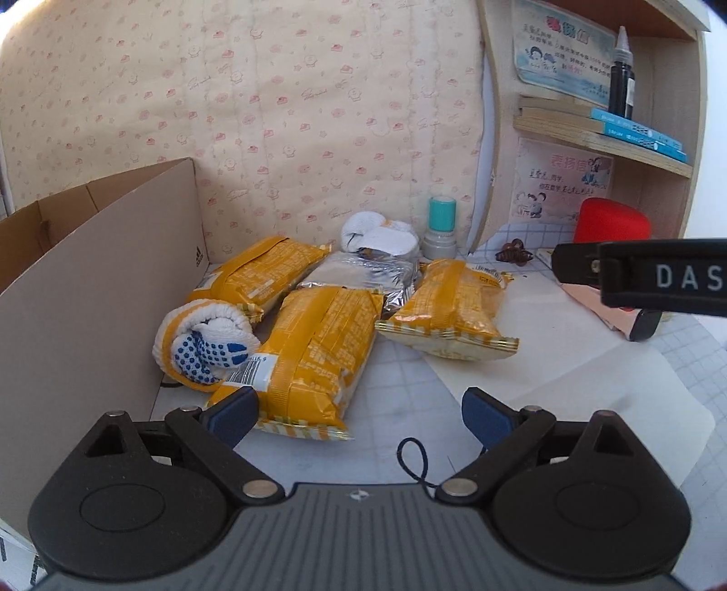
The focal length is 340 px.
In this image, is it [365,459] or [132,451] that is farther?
[365,459]

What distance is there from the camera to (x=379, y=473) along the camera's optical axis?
0.493 feet

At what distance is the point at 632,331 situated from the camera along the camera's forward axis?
20.6cm

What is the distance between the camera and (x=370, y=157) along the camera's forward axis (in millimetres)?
296

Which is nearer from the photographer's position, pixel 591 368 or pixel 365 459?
pixel 365 459

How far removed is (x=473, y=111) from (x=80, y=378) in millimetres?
359

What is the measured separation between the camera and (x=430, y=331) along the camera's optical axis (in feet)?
0.611

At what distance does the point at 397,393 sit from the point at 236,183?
0.795 ft

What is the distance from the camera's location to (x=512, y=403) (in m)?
0.178

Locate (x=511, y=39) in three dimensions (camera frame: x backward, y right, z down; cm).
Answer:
(-21.4, 14.1, -24.7)

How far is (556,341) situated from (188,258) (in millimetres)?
312

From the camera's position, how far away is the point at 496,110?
0.264 meters

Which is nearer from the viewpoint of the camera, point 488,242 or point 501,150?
point 501,150

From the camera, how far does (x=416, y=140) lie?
28.9 cm

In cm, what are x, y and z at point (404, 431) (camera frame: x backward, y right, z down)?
(-17.2, 2.4, 6.6)

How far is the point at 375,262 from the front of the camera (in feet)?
0.880

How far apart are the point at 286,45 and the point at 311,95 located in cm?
5.5

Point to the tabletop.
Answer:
(709,364)
